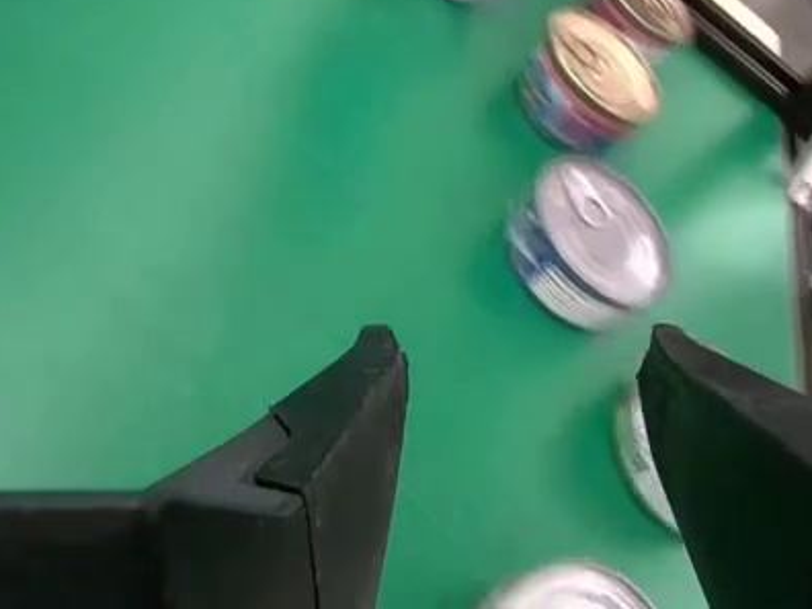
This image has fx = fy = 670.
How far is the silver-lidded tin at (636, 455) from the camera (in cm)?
29.3
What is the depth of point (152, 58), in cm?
28.6
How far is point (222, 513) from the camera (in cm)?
4.3
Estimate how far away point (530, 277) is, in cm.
31.9
